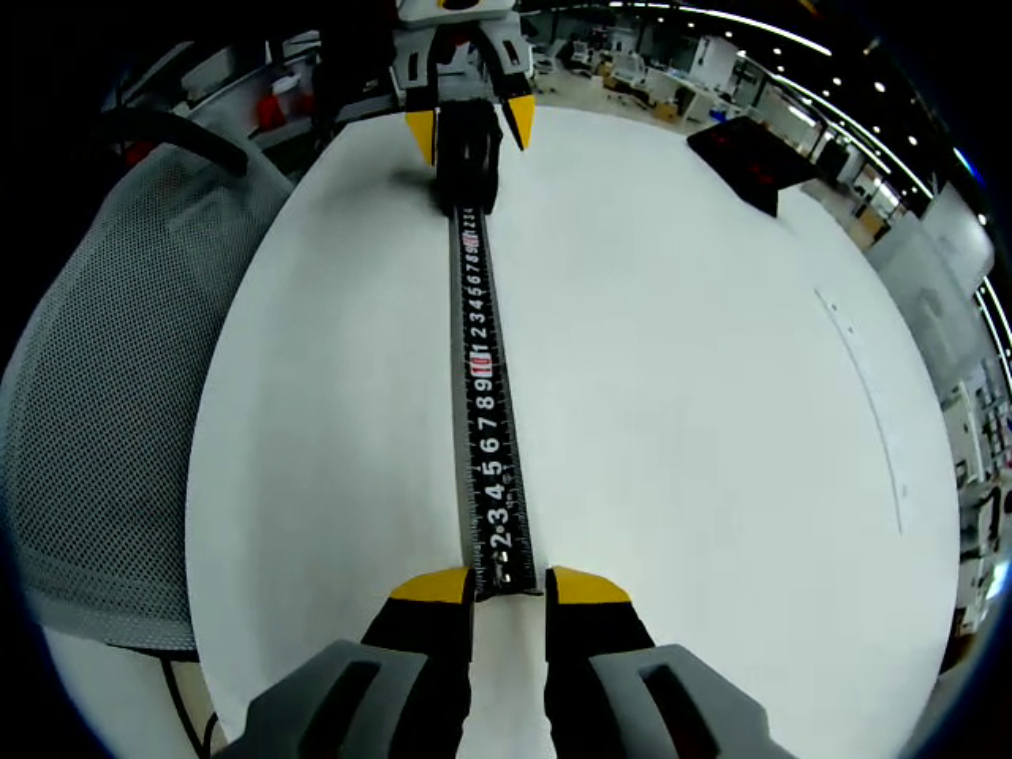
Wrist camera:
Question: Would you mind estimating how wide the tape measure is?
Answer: 2.5 centimetres.

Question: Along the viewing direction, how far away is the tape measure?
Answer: 13.9 centimetres.

